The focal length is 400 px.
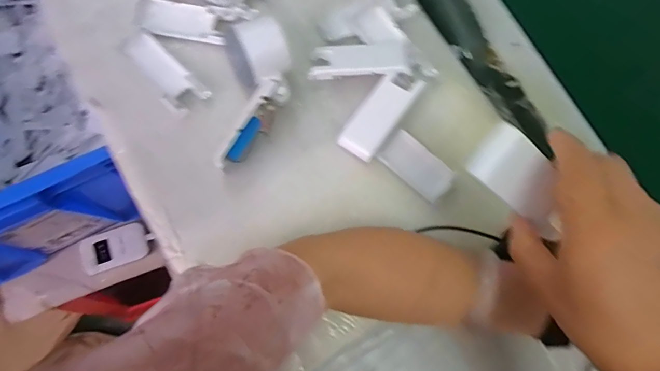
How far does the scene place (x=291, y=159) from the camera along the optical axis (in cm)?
39.2

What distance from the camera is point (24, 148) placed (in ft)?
2.022

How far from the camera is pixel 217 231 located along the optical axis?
37.8 cm

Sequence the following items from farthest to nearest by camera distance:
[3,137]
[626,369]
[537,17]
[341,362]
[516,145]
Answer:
[537,17] > [3,137] > [341,362] > [516,145] > [626,369]

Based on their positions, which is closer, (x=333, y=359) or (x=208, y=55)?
(x=333, y=359)

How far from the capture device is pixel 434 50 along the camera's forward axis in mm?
423

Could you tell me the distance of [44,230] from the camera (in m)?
0.532

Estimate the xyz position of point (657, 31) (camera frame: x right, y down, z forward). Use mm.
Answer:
(541, -254, 666)

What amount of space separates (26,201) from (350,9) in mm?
407

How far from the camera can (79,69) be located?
0.415 meters

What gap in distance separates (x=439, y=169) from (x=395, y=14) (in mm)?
177

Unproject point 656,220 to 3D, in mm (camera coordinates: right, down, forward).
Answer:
(170, 18, 210)

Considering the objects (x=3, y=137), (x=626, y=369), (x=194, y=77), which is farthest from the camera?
(x=3, y=137)

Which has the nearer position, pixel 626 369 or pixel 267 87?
pixel 626 369

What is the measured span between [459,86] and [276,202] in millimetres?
218

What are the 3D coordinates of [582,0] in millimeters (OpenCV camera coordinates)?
(448, -329, 716)

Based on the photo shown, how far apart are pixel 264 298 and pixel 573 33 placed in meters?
0.773

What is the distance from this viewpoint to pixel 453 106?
0.399 meters

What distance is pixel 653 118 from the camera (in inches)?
28.11

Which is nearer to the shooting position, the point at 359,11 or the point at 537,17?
the point at 359,11

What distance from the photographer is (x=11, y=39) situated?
63.0cm

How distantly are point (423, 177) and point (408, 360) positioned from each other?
0.170m

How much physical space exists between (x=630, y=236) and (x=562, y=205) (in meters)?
0.036
